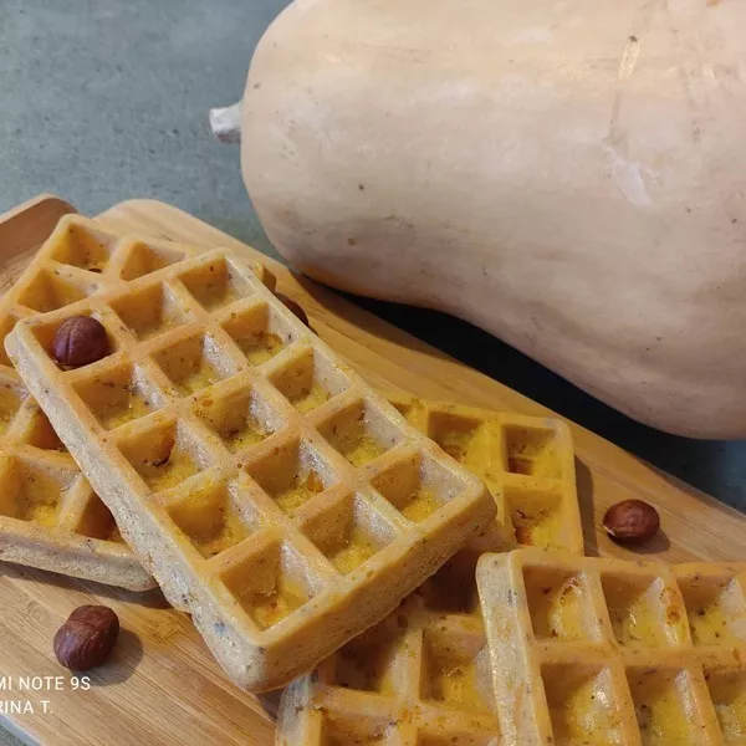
(1) Distance of the brown nut seen at <86, 637> from the lens?
Solution: roughly 0.384 m
(2) Report the point-to-point distance between the brown nut seen at <86, 637> and the waffle seen at <249, 466>.
Solution: roughly 0.069 m
(3) Give me the depth of the waffle seen at <249, 466>.
Solution: roughly 0.390 m
(4) Using depth, how far is pixel <486, 41> from pixel <623, 361>?
Solution: roughly 0.114 m
(5) From where this photo was taken, how far away is pixel <103, 552>?
Solution: roughly 0.391 m
(6) Please tell me the depth of pixel <455, 240> as seen from the camera.
Solution: roughly 0.447 m
(7) Pixel <455, 240> and pixel <103, 552>: distance?
Solution: roughly 0.158 m
